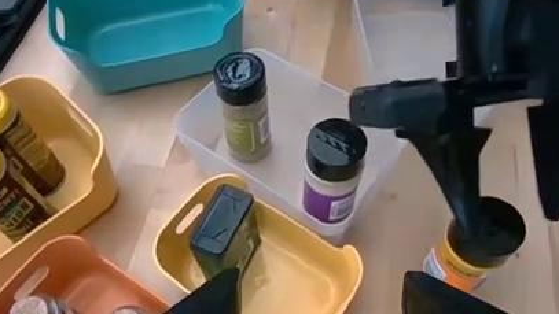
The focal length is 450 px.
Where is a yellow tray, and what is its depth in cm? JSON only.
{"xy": [301, 280], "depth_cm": 39.4}
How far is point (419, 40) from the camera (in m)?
0.529
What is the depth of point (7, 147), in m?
0.383
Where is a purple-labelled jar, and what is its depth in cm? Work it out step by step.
Pixel: (338, 139)
Opposite edges: (306, 165), (360, 176)
Apparent size = √((360 - 306)² + (176 - 165)²) = 55 px
Real size ≈ 4.1 cm
Distance = focal length · real size / apparent size = 450 · 4.1 / 55 = 33.5 cm
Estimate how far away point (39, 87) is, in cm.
42.4
